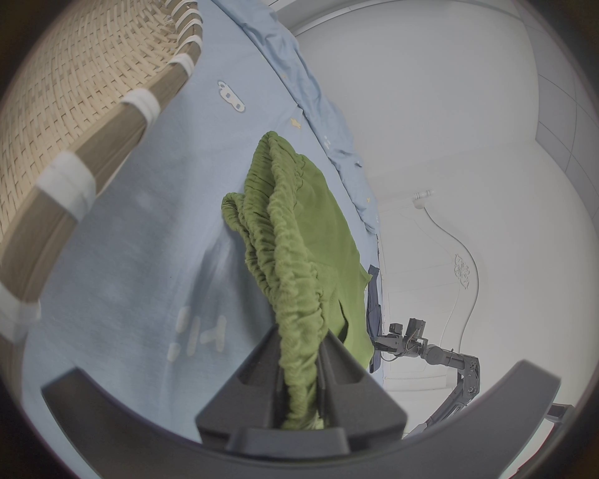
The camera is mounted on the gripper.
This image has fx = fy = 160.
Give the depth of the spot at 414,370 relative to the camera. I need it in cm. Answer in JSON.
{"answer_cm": 63.1}
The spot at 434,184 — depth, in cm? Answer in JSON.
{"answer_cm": 114.2}
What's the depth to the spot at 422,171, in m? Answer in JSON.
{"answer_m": 1.287}
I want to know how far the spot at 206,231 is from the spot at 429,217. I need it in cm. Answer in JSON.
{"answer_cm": 140.7}
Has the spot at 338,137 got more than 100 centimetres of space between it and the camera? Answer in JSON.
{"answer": false}
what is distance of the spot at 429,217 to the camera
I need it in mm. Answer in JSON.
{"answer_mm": 1025}
